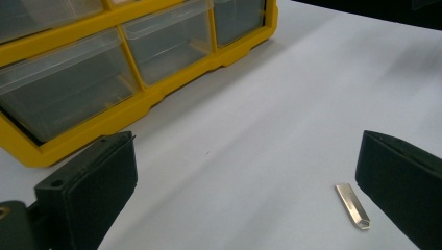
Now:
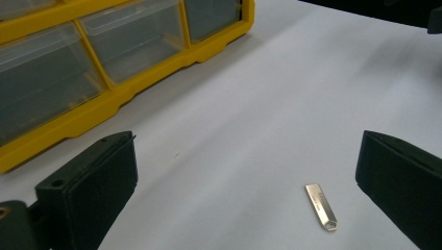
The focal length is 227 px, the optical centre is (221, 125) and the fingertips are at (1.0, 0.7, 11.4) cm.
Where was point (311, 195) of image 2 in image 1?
[342, 194]
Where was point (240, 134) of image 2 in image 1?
[267, 135]
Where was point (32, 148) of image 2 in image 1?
[73, 144]
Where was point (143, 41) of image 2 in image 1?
[171, 45]
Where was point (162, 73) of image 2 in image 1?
[189, 76]
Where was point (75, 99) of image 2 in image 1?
[110, 99]
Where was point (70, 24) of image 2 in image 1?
[113, 29]
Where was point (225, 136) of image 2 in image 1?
[253, 137]
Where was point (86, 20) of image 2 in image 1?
[127, 25]
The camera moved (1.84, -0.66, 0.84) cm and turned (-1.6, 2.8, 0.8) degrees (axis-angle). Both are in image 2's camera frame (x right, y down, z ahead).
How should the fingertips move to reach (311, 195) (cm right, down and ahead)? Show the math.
Same point in image 1: (342, 194)
Lens distortion: small
Without the rotation = (342, 194) rotated by (1.6, -2.8, -0.8) degrees = (328, 184)
Disparity in x = 328 - 311 = 17 px
Pixels from centre = 328 - 221 = 107 px
Depth = (focal length * move right - pixels from centre * move ahead) / disparity = (227 * 1.84 - 107 * 0.84) / 17 = (417.68 - 89.88) / 17 = 327.8 / 17 = 19.3 cm
Right of the camera = (x - centre x) * depth / focal length = (311 - 221) * 19.3 / 227 = 7.7 cm
Down from the camera = (y - centre y) * depth / focal length = (195 - 125) * 19.3 / 227 = 6.0 cm
Offset = (right, down, depth) - fingertips = (7.7, 6.0, 19.3) - (1.0, 0.7, 11.4) = (6.7, 5.3, 7.9) cm
Between the fingers? no
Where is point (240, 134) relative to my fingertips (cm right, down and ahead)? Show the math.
Same point in image 1: (267, 135)
Lens distortion: small
Without the rotation = (267, 135) rotated by (1.6, -2.8, -0.8) degrees = (256, 128)
Disparity in x = 256 - 240 = 16 px
Pixels from centre = 256 - 221 = 35 px
Depth = (focal length * move right - pixels from centre * move ahead) / disparity = (227 * 1.84 - 35 * 0.84) / 16 = (417.68 - 29.4) / 16 = 388.28 / 16 = 24.3 cm
Right of the camera = (x - centre x) * depth / focal length = (240 - 221) * 24.3 / 227 = 2.0 cm
Down from the camera = (y - centre y) * depth / focal length = (134 - 125) * 24.3 / 227 = 1.0 cm
Offset = (right, down, depth) - fingertips = (2.0, 1.0, 24.3) - (1.0, 0.7, 11.4) = (1.0, 0.3, 12.9) cm
Between the fingers? no
